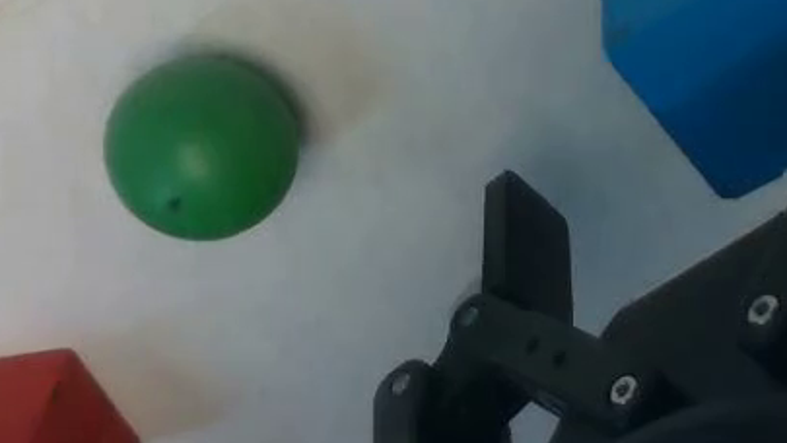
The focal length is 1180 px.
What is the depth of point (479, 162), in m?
0.31
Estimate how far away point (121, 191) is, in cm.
27.1
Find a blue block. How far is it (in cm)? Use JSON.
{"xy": [747, 28], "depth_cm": 21.2}
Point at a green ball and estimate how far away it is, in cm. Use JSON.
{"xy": [203, 138], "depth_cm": 26.2}
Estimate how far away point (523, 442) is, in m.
0.39
